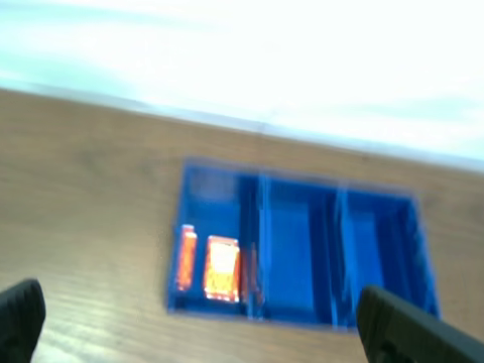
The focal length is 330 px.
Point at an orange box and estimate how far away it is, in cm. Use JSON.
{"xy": [222, 258], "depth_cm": 39.7}
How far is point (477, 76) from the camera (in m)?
0.37
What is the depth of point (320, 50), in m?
0.36
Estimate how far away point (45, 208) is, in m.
0.43
